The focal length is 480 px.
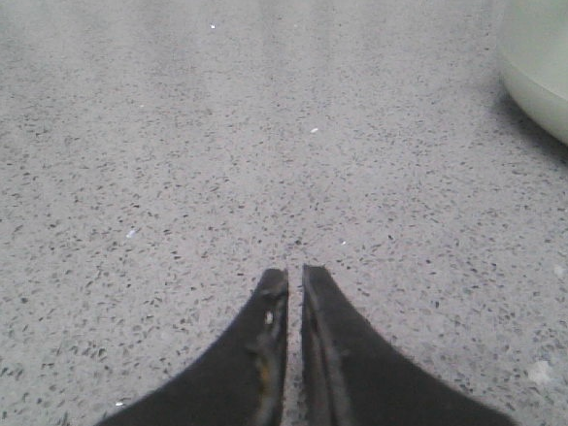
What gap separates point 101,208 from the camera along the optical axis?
214mm

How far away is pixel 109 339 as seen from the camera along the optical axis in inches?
6.29

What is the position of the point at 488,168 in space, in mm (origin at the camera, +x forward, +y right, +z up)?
(239, 103, 23)

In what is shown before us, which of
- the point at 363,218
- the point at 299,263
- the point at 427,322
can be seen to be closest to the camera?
the point at 427,322

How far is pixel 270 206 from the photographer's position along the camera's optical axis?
21.5 centimetres

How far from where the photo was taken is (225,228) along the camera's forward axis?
8.00 inches

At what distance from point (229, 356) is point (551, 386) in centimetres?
11.6

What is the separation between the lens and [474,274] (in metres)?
0.18

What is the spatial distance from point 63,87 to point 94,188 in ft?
0.42

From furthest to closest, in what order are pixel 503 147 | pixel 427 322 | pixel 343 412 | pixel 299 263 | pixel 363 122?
pixel 363 122
pixel 503 147
pixel 299 263
pixel 427 322
pixel 343 412

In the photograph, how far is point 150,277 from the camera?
181 mm

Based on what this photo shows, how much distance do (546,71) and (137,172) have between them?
20.0 cm

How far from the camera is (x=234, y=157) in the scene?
9.73 inches

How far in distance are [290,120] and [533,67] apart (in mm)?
129

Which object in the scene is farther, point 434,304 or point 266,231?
point 266,231

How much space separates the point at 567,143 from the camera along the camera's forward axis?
0.23m

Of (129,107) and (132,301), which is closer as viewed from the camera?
(132,301)

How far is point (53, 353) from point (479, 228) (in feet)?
0.54

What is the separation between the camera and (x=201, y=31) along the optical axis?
0.41 metres

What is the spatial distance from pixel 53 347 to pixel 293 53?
282 millimetres

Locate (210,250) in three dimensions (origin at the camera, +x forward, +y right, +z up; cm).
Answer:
(19.3, -2.9, -1.5)

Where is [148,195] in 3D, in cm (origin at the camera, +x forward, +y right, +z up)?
(22.2, -6.2, 0.8)

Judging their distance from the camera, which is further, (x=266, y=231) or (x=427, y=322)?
(x=266, y=231)
